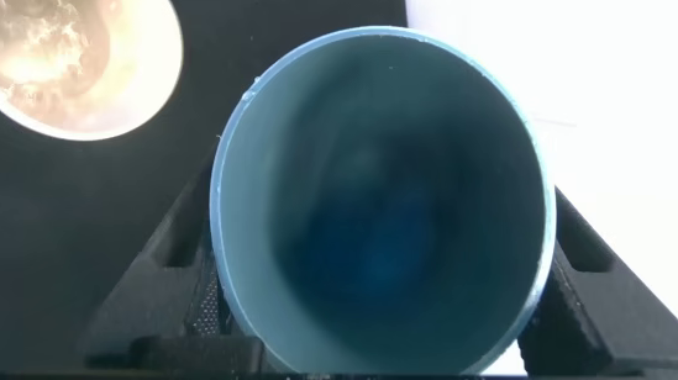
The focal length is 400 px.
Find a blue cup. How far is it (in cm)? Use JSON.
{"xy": [384, 209], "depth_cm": 13.0}
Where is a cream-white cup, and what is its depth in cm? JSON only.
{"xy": [66, 36], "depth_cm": 23.2}
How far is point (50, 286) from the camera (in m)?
0.264
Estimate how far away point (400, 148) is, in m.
0.122
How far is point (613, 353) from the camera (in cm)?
6.2
